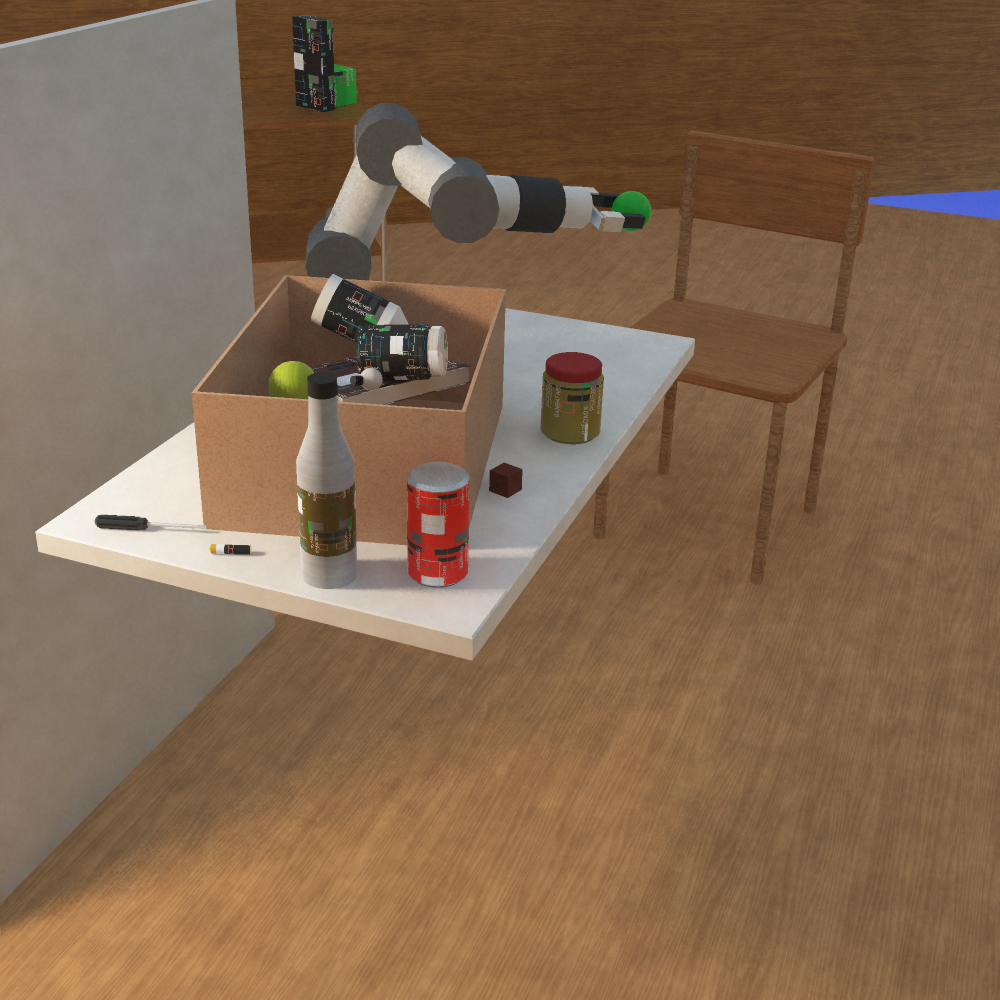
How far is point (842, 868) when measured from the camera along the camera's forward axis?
2163 millimetres

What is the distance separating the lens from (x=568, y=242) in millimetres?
5072

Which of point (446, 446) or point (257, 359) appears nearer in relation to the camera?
point (446, 446)

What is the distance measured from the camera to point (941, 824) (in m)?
2.261

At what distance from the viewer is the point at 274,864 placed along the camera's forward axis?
7.012 feet

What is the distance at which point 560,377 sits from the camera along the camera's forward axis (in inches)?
67.70

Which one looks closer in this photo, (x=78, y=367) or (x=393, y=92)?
(x=78, y=367)

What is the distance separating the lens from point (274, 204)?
5.053 meters

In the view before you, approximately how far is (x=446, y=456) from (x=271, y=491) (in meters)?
0.207

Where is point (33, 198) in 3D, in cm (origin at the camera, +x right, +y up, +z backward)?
(-62.9, 40.6, -180.9)

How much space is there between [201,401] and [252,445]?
0.239 feet

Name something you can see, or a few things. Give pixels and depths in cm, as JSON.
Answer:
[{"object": "block", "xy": [505, 480], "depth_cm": 161.6}, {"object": "can", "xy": [438, 524], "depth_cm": 140.0}]

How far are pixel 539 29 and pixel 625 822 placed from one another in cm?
360.9

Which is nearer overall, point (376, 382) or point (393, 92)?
point (376, 382)

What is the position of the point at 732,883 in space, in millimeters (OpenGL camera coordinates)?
(368, -607, -2127)

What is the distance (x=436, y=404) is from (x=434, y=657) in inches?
35.93

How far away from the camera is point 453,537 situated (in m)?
1.413

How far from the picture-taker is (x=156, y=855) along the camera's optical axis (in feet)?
7.048
